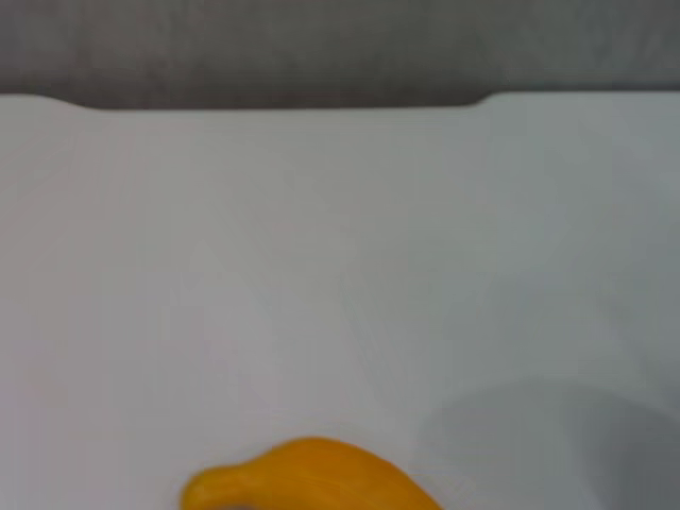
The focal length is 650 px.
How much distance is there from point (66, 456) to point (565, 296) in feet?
0.92

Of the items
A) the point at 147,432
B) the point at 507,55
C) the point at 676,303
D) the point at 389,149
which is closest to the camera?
the point at 147,432

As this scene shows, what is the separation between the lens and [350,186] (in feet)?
1.45

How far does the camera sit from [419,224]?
1.378 feet

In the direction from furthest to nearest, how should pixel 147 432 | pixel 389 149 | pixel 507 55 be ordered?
1. pixel 507 55
2. pixel 389 149
3. pixel 147 432

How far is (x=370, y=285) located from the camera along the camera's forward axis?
0.37 meters

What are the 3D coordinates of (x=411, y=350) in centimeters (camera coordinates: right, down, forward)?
(4.1, 4.8, 33.6)

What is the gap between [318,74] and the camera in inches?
20.83

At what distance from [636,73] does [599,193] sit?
0.694 feet

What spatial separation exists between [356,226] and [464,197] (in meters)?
0.09

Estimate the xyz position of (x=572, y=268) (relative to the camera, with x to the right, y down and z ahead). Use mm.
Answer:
(150, 7, 410)

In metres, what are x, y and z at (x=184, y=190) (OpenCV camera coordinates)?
(-0.094, -0.042, 0.409)

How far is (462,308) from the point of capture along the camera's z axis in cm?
36.6

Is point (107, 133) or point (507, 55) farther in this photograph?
point (507, 55)

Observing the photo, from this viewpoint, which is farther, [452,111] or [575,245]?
[452,111]

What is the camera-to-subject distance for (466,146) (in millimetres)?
510

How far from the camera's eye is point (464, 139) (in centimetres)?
51.7

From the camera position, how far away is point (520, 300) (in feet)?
1.24

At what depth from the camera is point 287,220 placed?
15.82 inches

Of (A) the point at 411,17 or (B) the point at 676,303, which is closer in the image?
(B) the point at 676,303

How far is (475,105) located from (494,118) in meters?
0.02

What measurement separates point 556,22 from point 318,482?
18.19 inches

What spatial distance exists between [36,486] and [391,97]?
0.42m
